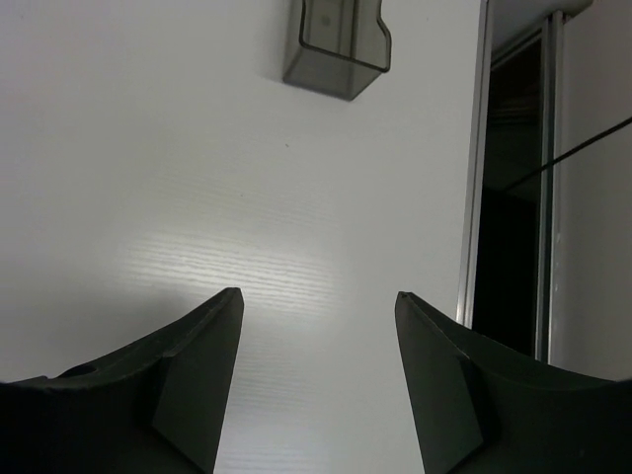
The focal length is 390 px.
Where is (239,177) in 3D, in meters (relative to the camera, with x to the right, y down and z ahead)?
(-0.071, -0.055, 0.331)

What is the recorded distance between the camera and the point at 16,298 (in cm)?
26.4

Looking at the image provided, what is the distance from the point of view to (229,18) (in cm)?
34.3

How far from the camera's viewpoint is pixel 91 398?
5.2 centimetres

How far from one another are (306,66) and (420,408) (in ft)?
0.96

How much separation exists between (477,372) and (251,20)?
0.37 metres

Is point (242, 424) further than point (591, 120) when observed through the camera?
No

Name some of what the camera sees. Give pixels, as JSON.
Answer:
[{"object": "clear grey plastic bin", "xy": [338, 39]}]

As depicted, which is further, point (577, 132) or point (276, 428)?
point (577, 132)

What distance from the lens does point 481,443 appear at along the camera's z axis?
0.07m

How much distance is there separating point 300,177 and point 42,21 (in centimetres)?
22.7

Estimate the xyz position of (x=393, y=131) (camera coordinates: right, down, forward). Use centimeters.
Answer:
(7.1, -11.1, 39.4)

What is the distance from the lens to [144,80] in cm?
31.1

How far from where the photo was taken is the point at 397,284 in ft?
1.23

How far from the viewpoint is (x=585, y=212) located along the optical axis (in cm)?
51.1

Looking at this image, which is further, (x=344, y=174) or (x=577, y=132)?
(x=577, y=132)

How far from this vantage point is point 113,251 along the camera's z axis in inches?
11.39

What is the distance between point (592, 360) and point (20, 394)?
1.858 feet
